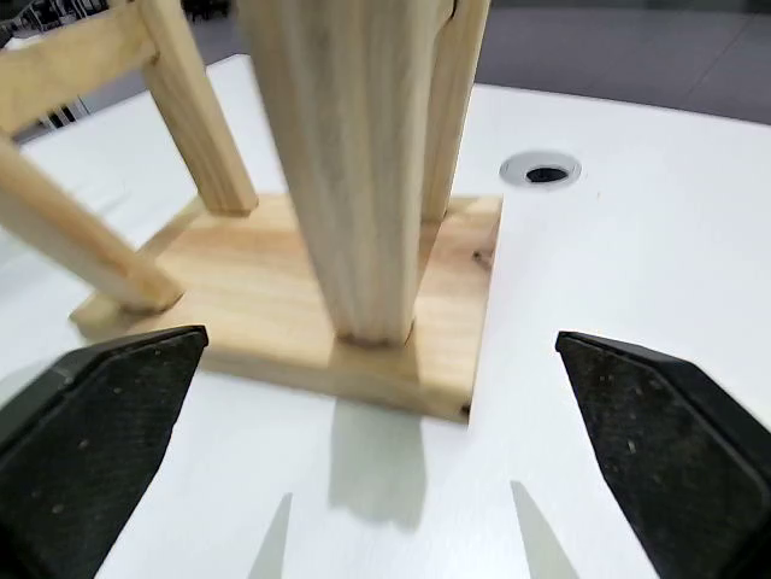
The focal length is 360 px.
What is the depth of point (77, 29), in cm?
15.6
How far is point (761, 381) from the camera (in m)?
0.152
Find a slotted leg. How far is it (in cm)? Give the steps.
Position in the image: (39, 211)
Opposite edges: (53, 259), (91, 215)
Apparent size = √((91 - 53)² + (259 - 215)²) = 58 px
Physical size ≈ 2.4 cm
Distance from the camera = focal length × physical size / apparent size = 360 × 2.4 / 58 = 14.9 cm
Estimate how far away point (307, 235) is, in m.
0.118
